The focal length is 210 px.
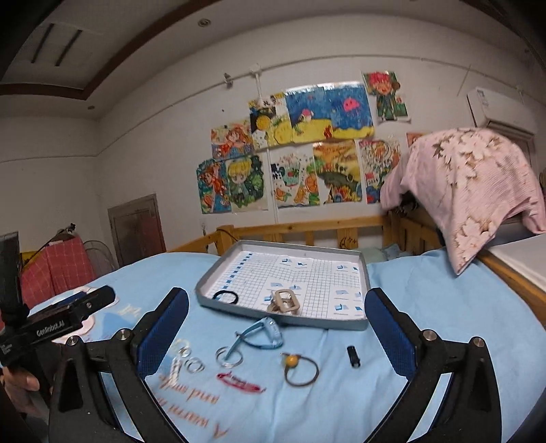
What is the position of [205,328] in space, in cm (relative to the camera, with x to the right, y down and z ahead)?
(-13.4, 19.2, 36.3)

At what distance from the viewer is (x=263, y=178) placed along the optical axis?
4.192ft

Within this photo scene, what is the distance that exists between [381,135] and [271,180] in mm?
732

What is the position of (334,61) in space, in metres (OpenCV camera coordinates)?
(0.383, -1.086, 0.987)

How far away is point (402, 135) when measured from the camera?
98.8 centimetres

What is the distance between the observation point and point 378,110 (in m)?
0.998

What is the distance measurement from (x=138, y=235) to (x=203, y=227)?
84.1cm

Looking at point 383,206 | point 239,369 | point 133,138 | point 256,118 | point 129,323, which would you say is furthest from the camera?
point 133,138

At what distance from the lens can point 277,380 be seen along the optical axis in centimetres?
24.4

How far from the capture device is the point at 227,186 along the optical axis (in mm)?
1360

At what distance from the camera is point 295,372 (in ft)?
0.844

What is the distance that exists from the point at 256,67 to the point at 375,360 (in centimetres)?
157.1

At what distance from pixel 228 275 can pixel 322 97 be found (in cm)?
115.1

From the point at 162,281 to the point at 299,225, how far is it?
2.940 ft

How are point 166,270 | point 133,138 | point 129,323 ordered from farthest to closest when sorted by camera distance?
point 133,138 → point 166,270 → point 129,323

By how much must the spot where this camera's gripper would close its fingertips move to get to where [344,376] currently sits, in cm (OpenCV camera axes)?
(9.4, 16.5, 9.8)

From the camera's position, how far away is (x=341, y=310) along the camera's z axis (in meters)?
0.379

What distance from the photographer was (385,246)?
1097 millimetres

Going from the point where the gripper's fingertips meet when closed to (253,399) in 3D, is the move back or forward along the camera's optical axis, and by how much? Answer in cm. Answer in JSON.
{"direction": "forward", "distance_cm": 7.7}

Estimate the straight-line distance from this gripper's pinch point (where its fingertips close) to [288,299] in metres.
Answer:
0.270

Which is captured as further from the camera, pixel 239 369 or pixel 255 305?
pixel 255 305

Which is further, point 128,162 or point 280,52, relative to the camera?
point 128,162

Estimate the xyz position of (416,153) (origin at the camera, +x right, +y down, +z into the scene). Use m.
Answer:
(0.456, -0.247, 0.535)

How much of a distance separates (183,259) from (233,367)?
1.269 ft

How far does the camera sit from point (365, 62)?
93.1 centimetres

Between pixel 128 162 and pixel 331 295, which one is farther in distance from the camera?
pixel 128 162

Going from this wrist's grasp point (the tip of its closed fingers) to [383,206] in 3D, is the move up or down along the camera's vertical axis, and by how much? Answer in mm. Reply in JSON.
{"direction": "up", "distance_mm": 160}
